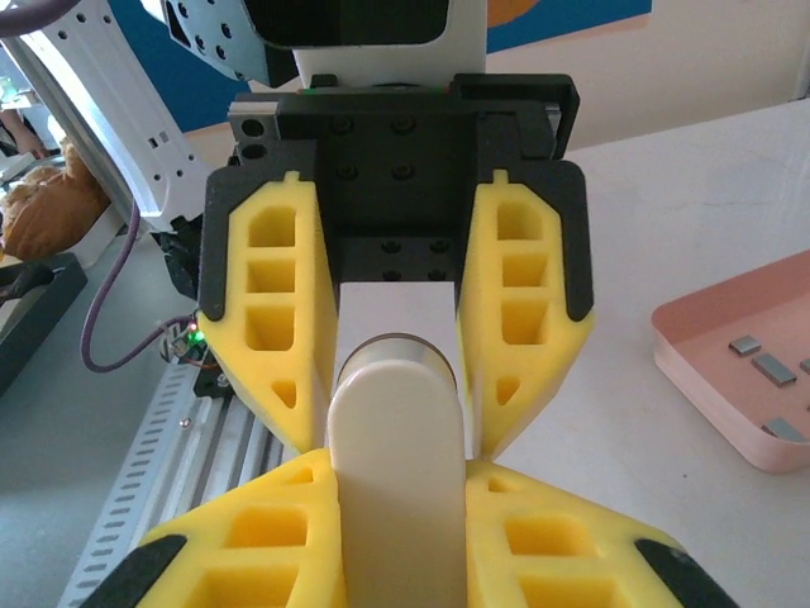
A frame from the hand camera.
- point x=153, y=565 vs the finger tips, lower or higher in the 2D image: Lower
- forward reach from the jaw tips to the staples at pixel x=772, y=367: 22 cm
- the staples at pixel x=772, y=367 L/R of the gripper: Right
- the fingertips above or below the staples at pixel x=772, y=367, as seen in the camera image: Below
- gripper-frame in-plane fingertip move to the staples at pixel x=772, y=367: 26 cm right, 12 cm down
